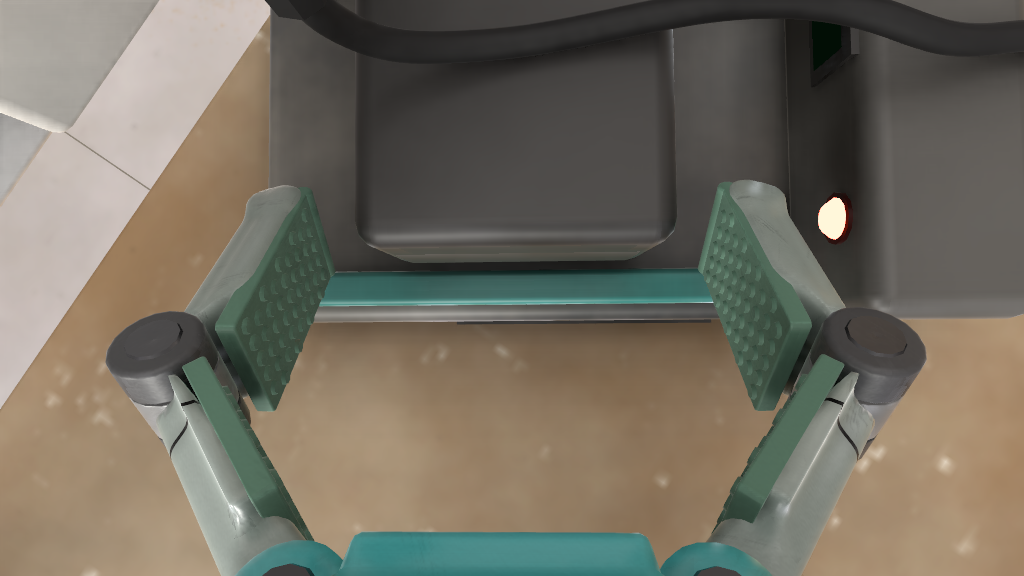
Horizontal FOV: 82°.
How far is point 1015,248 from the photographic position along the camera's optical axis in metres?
0.132

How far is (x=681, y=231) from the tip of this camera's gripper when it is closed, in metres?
0.067

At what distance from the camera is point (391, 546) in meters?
0.061

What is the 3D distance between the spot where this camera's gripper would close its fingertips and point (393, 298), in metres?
0.052

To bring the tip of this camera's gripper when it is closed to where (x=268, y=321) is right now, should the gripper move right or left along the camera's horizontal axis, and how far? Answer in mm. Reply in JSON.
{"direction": "left", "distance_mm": 46}

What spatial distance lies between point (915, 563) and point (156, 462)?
10.51 inches

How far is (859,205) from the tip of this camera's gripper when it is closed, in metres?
0.081

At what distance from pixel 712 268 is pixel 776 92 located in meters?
0.080

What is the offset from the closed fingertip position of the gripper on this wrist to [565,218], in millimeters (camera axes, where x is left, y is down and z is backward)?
(-11, -3, 7)

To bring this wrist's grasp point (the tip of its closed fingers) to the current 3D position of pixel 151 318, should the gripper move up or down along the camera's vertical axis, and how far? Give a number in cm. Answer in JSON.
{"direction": "down", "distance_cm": 1.7}

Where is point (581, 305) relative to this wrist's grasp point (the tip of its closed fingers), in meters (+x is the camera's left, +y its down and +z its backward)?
(-0.021, 0.018, -0.043)

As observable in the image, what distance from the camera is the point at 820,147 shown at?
0.155 metres

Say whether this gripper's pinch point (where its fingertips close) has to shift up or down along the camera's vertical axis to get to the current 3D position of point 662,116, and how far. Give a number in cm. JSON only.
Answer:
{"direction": "up", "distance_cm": 2.6}

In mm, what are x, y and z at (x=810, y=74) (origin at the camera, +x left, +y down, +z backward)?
(-80, -57, -158)

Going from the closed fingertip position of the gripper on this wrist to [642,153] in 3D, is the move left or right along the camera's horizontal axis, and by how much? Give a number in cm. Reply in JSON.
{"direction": "right", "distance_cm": 2.8}

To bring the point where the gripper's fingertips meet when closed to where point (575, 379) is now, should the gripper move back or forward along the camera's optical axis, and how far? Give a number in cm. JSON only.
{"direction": "forward", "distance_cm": 7.2}

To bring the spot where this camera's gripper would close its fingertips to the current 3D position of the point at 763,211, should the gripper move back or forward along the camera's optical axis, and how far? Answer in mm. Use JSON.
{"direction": "back", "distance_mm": 18}

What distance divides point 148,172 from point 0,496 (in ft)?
3.478

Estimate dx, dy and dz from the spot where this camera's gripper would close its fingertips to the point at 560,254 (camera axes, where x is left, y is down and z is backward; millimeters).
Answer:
(-12, 4, -18)

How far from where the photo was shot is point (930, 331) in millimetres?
204
